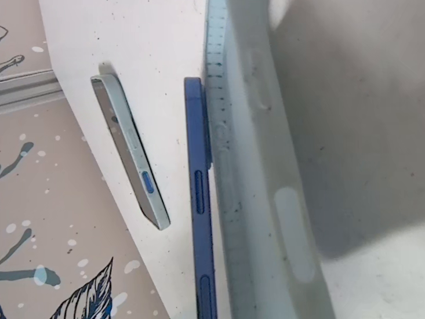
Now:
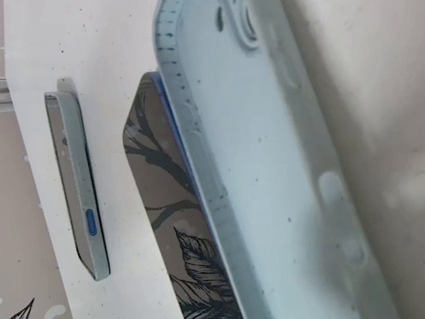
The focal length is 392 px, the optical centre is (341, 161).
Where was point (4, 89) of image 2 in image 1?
[54, 79]
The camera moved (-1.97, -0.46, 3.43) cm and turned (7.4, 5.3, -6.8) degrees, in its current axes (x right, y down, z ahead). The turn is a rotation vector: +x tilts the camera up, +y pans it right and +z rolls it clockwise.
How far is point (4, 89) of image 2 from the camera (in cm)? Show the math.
Match in image 1: (54, 79)
Lens distortion: small, but non-square pixels can throw off triangulation
Depth by eye: about 64.0 cm
